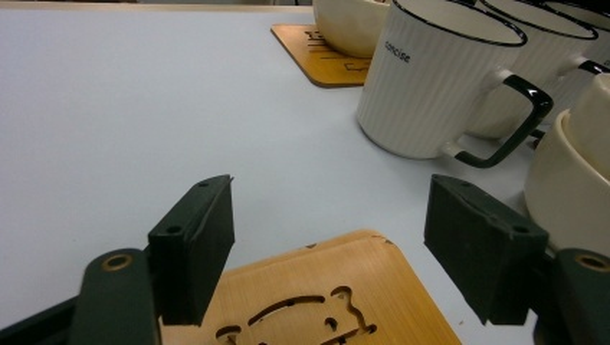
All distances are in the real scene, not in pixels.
Between point (307, 268) and point (459, 275), the distance is 8.1 centimeters.
The distance from the camera to point (459, 275) is 8.5 centimeters.
Seen from the camera, point (137, 214) lies at a depth of 16.7 centimeters.
